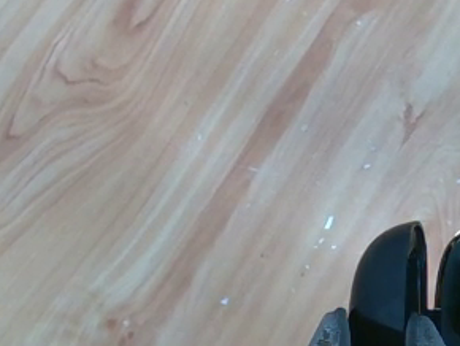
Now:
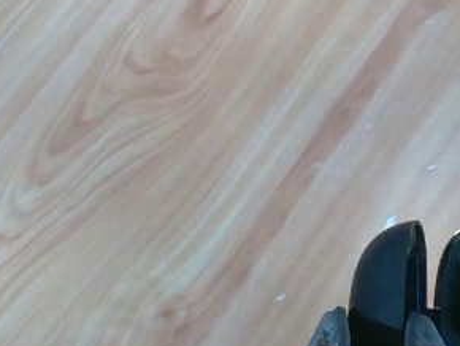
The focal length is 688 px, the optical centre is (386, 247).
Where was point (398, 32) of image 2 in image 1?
[328, 34]
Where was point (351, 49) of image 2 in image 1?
[282, 53]
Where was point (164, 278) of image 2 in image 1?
[105, 289]
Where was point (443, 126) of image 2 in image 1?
[376, 125]
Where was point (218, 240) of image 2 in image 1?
[158, 248]
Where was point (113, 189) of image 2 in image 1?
[48, 202]
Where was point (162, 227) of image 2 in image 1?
[101, 238]
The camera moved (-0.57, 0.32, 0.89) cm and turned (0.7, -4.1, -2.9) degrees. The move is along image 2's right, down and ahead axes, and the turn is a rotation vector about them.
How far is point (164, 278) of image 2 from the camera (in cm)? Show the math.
Match in image 1: (105, 289)
Lens distortion: small
Corrected for the turn = (105, 289) rotated by (-0.7, 4.1, 2.9) degrees = (159, 284)
Shift in y = 284 - 278 = 6 px, too small to triangulate
Estimated depth ~ 35.6 cm
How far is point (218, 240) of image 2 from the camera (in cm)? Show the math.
Match in image 1: (158, 248)
Lens distortion: small
Corrected for the turn = (158, 248) rotated by (-0.7, 4.1, 2.9) degrees = (211, 246)
Shift in x = 211 - 218 = -7 px, too small to triangulate
Estimated depth ~ 36.1 cm
